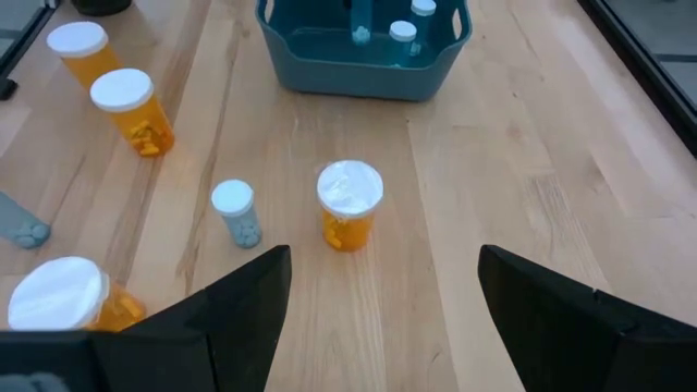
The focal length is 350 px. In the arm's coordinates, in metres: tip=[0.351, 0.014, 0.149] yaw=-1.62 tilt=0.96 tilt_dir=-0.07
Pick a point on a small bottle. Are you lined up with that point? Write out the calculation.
Small bottle: pixel (233, 192)
Going straight down, the gripper lands at: (356, 356)
Gap right in the image: about -0.085 m
Gap up in the image: about 0.089 m
Image right, in the arm's axes = (cos(yaw), sin(yaw)) = (cos(-1.62), sin(-1.62)) = (-0.049, -0.999)
Image up, in the arm's axes = (-sin(yaw), cos(yaw)) = (0.999, -0.049)
Move = gap right * image right + gap up * image up = -0.085 * (-0.049, -0.999) + 0.089 * (0.999, -0.049) = (0.093, 0.081) m
New position = tip + move = (0.351, 0.014) + (0.093, 0.081) = (0.444, 0.095) m
Length of the move = sqrt(0.093^2 + 0.081^2) = 0.123 m
Lined up (within 0.02 m)? 0.123 >= 0.02, so no
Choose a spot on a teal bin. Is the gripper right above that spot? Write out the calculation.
Teal bin: pixel (325, 65)
Going straight down, the gripper lands at: (356, 356)
Gap right in the image: about -0.032 m
Gap up in the image: about 0.247 m
Image right, in the arm's axes = (cos(yaw), sin(yaw)) = (cos(-1.62), sin(-1.62)) = (-0.049, -0.999)
Image up, in the arm's axes = (-sin(yaw), cos(yaw)) = (0.999, -0.049)
Move = gap right * image right + gap up * image up = -0.032 * (-0.049, -0.999) + 0.247 * (0.999, -0.049) = (0.248, 0.020) m
New position = tip + move = (0.351, 0.014) + (0.248, 0.020) = (0.599, 0.034) m
Length of the move = sqrt(0.248^2 + 0.020^2) = 0.249 m
Lined up (within 0.02 m)? 0.249 >= 0.02, so no
